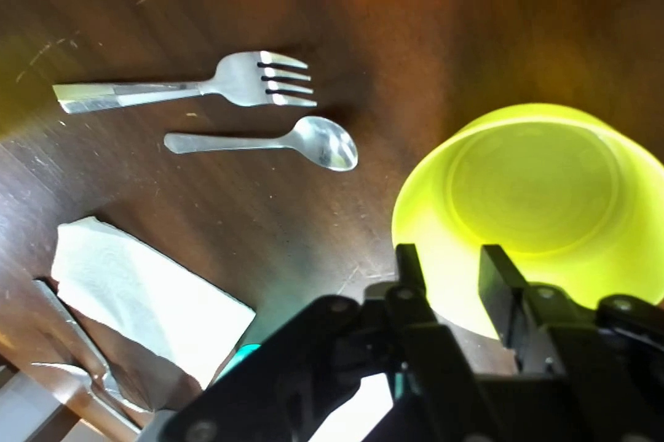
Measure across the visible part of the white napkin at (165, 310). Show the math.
Actual size ≈ 16.5 cm
Endpoints: (58, 244), (230, 350)
Size in the image = sqrt((230 - 58)^2 + (350 - 244)^2) = 202 px
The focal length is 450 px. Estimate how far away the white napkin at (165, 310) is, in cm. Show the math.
Distance from the camera = focal length * actual size / size in the image = 450 * 16.5 / 202 = 36.8 cm
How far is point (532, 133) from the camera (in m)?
0.214
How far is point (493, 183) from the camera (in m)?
0.235
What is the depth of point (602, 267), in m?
0.220
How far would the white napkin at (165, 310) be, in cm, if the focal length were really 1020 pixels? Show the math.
Distance from the camera = focal length * actual size / size in the image = 1020 * 16.5 / 202 = 83.3 cm
